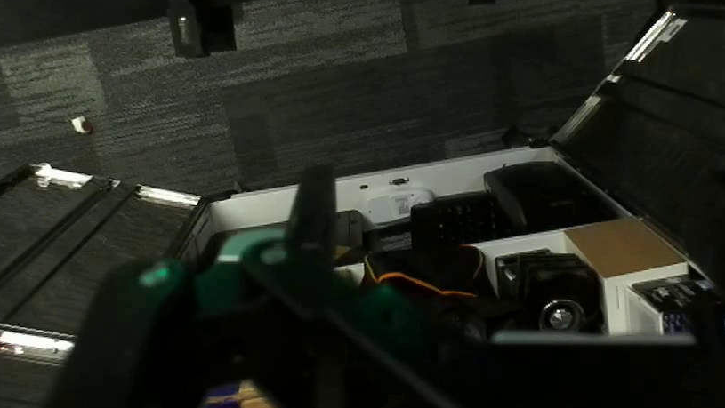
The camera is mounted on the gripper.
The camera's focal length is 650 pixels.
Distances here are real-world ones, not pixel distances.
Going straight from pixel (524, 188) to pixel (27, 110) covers 4 feet.
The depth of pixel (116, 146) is 6 feet.
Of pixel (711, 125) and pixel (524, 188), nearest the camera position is pixel (711, 125).
